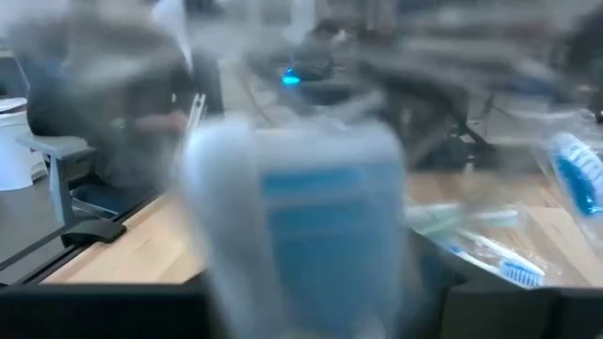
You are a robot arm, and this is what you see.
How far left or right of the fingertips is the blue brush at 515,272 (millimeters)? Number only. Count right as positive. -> 159
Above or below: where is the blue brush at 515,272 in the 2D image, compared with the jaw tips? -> below
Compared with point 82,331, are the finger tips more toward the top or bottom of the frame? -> top
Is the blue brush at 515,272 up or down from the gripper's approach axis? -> down
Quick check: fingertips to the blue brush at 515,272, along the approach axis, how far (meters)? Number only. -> 0.101
